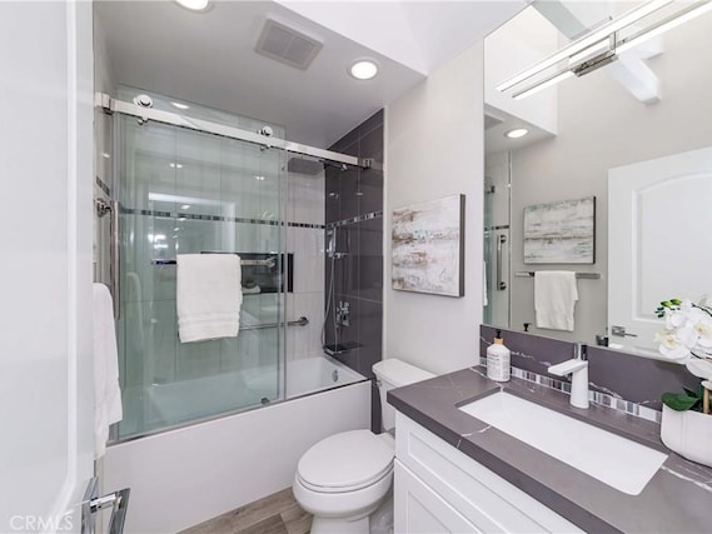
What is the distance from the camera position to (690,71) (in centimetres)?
90

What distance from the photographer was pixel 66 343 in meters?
0.46

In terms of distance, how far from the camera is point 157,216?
1.75m

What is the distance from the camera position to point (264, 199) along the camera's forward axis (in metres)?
2.04

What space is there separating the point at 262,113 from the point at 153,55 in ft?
2.32

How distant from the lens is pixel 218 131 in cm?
181

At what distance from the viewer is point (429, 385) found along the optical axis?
1.19 meters

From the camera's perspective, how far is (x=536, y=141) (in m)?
1.28

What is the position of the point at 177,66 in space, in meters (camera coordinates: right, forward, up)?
(-0.97, 1.68, 1.08)

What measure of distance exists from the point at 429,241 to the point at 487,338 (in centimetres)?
57

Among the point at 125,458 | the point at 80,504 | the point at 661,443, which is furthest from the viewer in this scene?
the point at 125,458

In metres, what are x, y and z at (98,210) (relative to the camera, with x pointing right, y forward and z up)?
(-1.07, 1.28, 0.23)

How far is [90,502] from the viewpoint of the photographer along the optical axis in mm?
550

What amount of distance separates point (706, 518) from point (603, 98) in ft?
3.88

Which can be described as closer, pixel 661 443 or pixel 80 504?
pixel 80 504

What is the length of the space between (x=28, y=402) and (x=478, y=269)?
1486 millimetres

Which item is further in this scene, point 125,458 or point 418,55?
point 418,55

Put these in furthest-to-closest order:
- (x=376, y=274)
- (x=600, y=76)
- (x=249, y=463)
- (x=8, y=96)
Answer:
(x=376, y=274), (x=249, y=463), (x=600, y=76), (x=8, y=96)

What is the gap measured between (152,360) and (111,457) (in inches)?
20.2

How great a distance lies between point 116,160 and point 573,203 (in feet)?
6.87

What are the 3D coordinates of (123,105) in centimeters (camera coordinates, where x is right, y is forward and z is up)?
(-115, 152, 80)

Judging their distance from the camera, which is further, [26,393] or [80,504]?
[80,504]

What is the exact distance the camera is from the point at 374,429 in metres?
2.08
